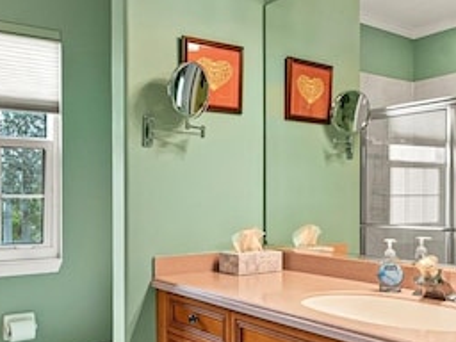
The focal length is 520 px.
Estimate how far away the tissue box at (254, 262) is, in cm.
210.9
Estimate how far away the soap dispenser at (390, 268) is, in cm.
172.0
